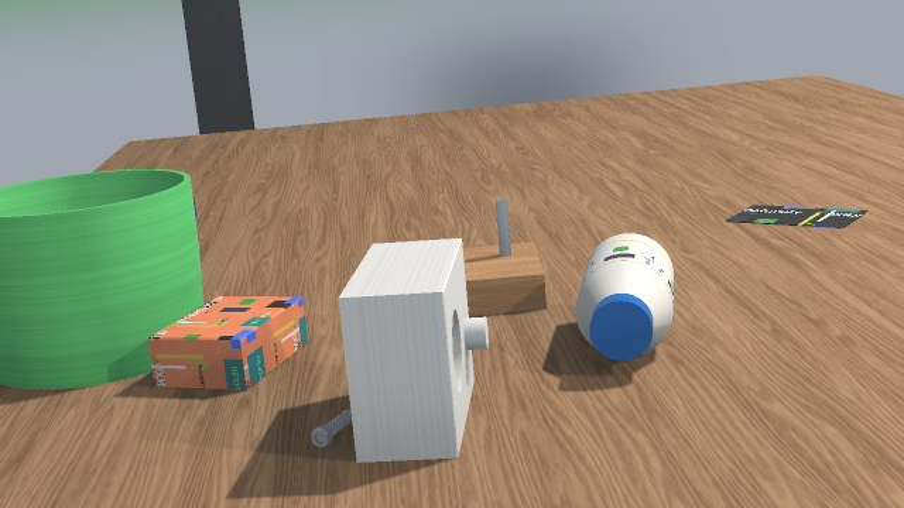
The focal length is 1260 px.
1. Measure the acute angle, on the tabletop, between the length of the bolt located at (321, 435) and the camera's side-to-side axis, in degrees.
68 degrees.
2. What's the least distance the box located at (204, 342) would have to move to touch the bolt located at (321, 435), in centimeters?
8 cm.
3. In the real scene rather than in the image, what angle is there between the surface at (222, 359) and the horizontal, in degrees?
90 degrees.
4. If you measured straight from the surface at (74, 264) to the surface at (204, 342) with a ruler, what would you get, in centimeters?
8 cm.
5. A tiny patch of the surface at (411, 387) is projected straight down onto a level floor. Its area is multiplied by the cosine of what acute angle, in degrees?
90 degrees.
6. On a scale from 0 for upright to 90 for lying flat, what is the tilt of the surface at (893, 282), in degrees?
90 degrees.
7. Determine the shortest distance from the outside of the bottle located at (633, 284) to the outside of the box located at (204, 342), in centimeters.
15 cm.
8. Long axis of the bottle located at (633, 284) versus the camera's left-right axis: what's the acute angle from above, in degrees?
80 degrees.
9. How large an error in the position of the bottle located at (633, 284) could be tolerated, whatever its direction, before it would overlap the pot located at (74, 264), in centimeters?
21 cm.
